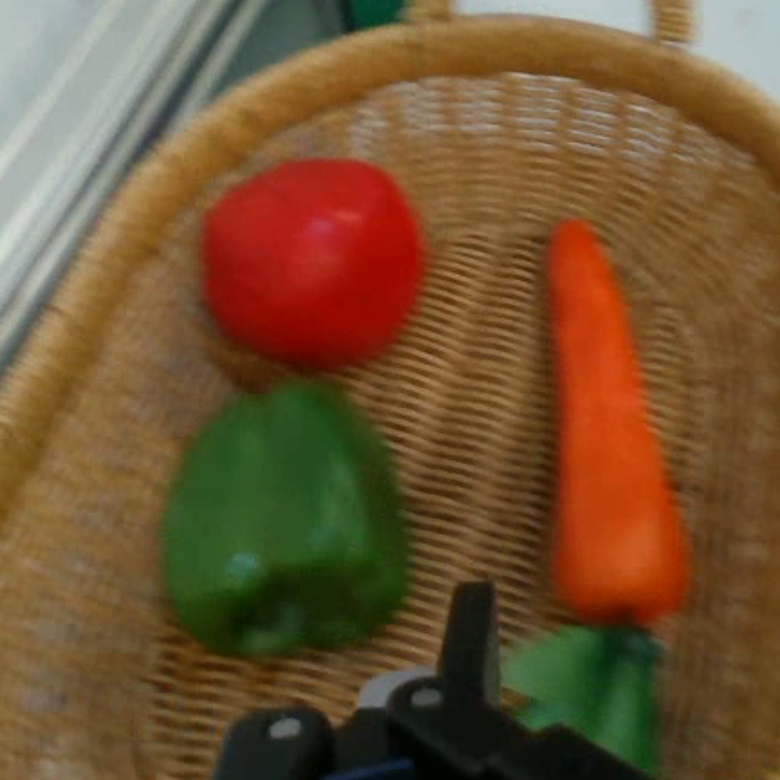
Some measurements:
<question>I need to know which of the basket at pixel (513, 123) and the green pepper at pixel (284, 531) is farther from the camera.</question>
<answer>basket</answer>
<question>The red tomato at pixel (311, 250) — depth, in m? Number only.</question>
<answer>0.363</answer>
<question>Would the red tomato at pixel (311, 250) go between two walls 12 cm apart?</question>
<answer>Yep.</answer>
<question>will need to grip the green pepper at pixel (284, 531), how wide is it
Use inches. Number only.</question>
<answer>2.8</answer>
